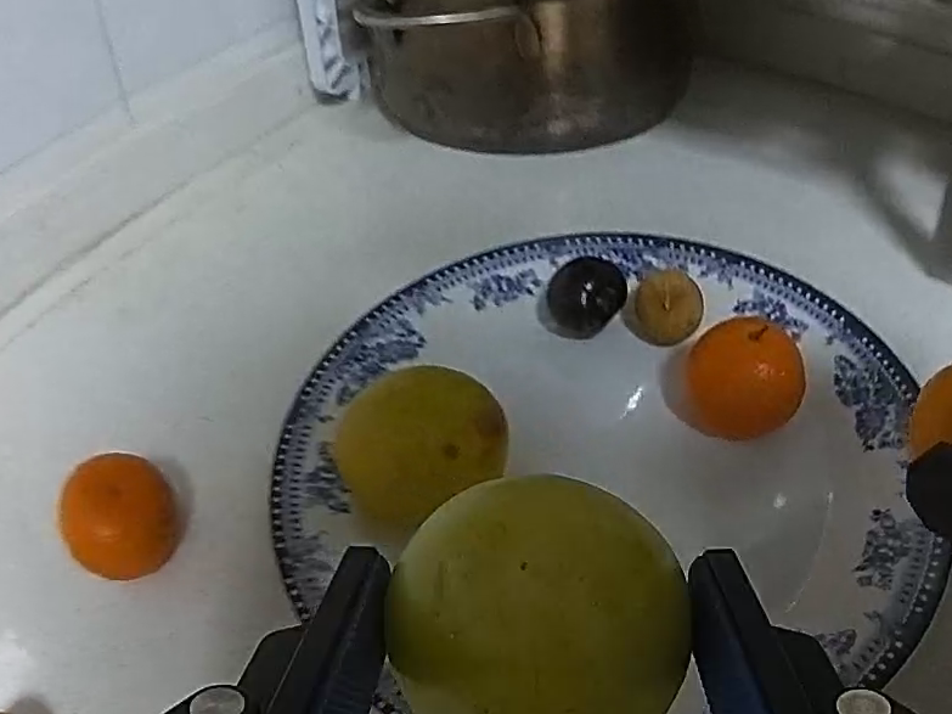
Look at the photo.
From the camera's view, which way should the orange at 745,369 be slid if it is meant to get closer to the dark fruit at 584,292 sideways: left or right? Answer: left
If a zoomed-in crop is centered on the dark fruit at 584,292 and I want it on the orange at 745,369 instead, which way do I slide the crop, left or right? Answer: right
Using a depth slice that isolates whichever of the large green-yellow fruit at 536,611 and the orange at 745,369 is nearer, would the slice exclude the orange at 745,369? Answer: yes
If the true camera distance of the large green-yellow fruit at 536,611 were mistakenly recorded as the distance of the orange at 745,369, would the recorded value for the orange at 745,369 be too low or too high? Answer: too low
